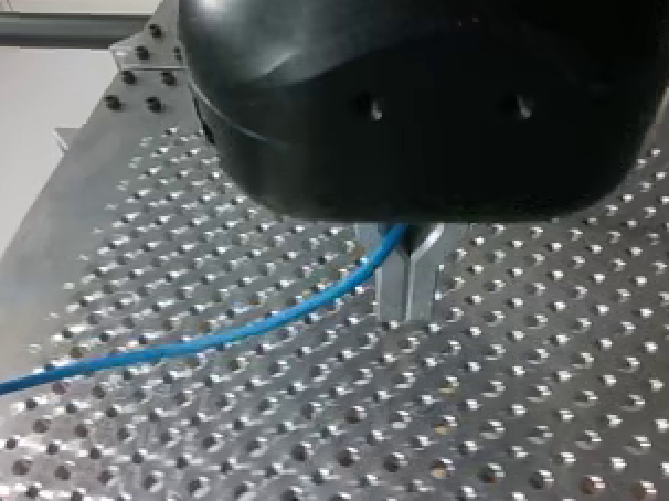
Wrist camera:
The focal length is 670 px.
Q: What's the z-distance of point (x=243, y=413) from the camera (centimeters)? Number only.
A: 30.8
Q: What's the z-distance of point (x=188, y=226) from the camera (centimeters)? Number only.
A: 39.1
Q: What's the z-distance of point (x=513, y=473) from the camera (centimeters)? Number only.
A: 27.7
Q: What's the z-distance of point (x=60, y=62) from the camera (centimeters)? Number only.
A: 175.8
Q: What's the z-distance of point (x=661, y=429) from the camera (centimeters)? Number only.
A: 28.8
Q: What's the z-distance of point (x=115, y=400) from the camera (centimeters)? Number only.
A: 32.0
